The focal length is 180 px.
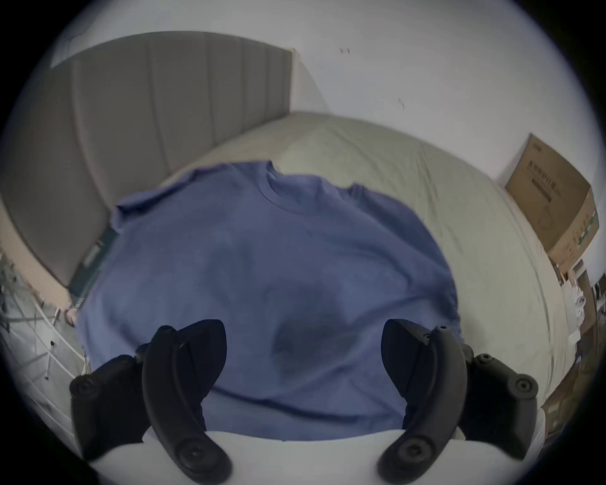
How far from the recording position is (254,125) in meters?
0.508

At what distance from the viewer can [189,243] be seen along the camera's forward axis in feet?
0.600

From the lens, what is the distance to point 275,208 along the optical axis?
0.740ft

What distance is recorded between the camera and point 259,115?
0.570m

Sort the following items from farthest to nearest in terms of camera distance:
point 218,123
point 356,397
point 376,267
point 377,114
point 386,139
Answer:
point 377,114 > point 386,139 > point 218,123 > point 376,267 > point 356,397

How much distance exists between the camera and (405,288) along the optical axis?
16.1 centimetres

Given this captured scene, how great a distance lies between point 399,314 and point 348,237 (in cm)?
9.6

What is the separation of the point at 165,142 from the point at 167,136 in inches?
0.61

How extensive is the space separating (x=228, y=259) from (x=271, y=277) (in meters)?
0.051

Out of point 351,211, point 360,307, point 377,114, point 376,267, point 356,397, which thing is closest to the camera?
point 356,397

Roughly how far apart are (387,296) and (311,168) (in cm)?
24.2

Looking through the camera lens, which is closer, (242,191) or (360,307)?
(360,307)

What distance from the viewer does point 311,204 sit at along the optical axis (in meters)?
0.226

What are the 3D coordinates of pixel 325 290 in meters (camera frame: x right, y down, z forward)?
(0.020, 0.043, 0.161)

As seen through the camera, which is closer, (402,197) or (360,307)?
(360,307)

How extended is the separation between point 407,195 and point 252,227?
257 mm

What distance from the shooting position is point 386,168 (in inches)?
12.94

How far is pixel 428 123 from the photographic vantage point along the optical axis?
65.2 centimetres

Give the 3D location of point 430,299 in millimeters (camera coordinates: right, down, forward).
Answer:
(133, 59, 151)

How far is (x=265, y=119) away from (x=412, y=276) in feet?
2.348

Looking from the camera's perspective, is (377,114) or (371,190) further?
(377,114)

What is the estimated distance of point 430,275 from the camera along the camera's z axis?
0.160 m

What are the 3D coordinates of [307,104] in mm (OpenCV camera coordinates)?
(22, -755, 784)
